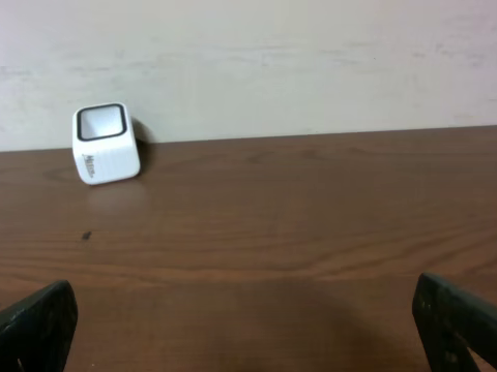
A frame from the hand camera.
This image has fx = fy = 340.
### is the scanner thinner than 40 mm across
no

